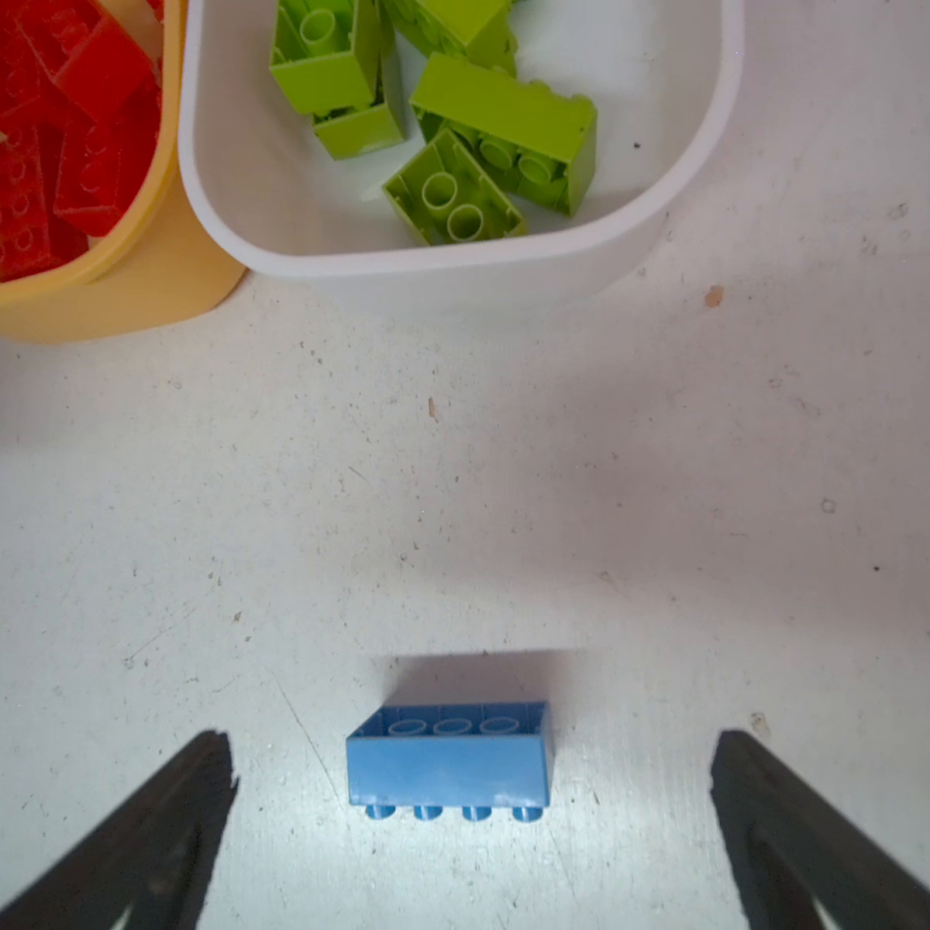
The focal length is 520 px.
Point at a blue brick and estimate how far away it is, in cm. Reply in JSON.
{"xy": [441, 757], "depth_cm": 16.1}
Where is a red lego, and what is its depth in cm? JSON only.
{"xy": [38, 243], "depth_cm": 22.8}
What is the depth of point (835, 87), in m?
0.186
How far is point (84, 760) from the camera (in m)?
0.223
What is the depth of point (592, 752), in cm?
18.0
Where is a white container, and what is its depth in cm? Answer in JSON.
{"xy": [590, 60], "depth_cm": 20.4}
